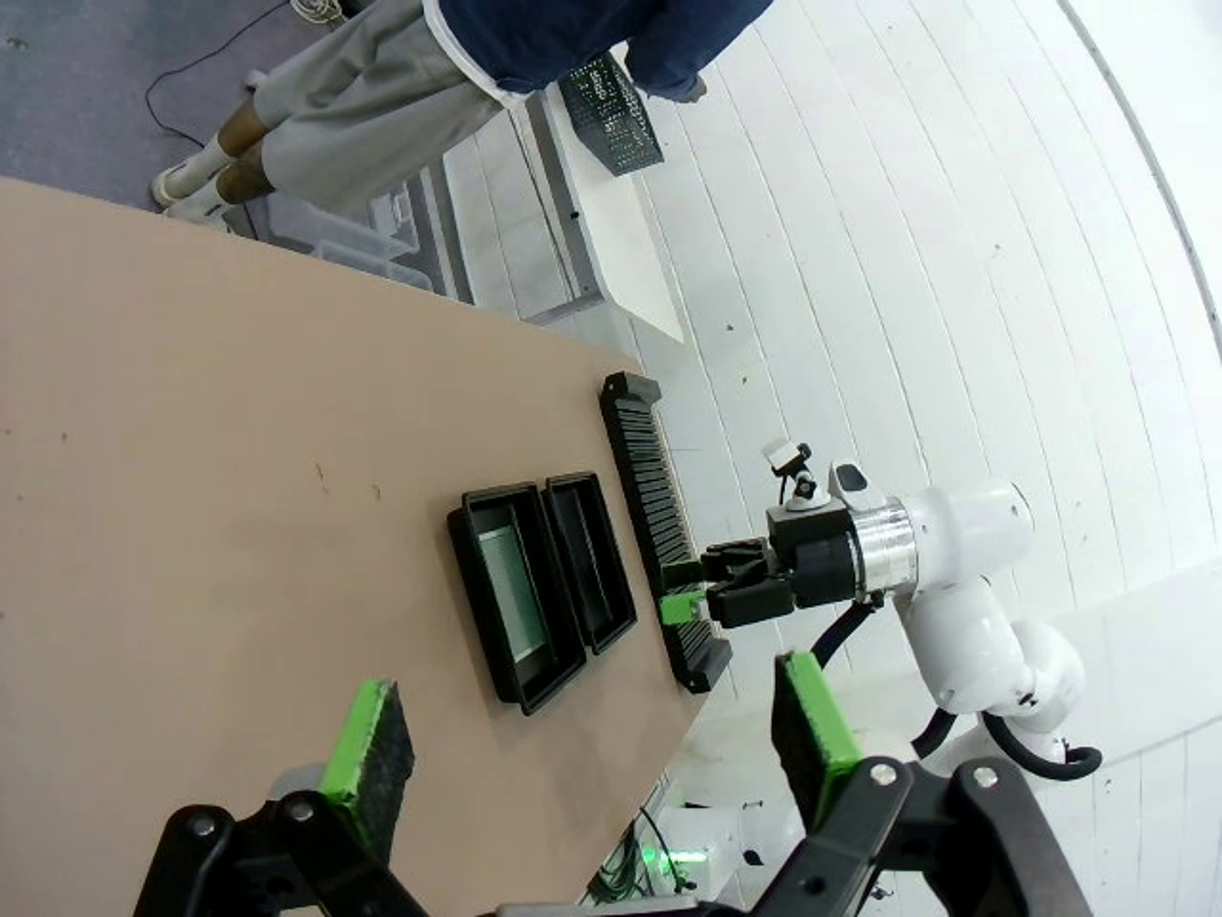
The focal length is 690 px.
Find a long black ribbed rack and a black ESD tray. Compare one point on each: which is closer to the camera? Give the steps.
Long black ribbed rack: pixel (697, 654), depth ~ 100.3 cm
Black ESD tray: pixel (524, 564), depth ~ 65.6 cm
Depths: 65.6 < 100.3
Answer: black ESD tray
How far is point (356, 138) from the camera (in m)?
1.11
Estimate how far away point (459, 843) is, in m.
0.45
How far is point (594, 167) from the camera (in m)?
1.41
